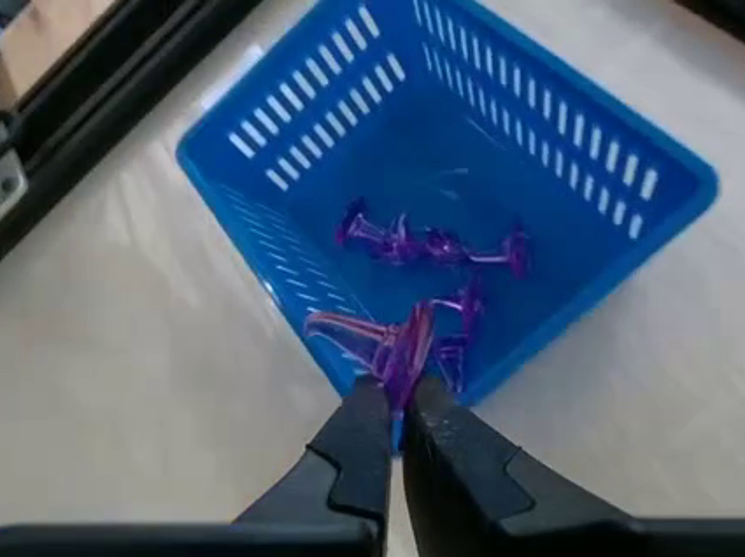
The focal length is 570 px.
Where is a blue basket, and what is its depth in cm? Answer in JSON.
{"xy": [323, 105], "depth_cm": 23.7}
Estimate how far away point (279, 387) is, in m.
0.242
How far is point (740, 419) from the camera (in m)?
0.173
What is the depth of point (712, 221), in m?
0.192
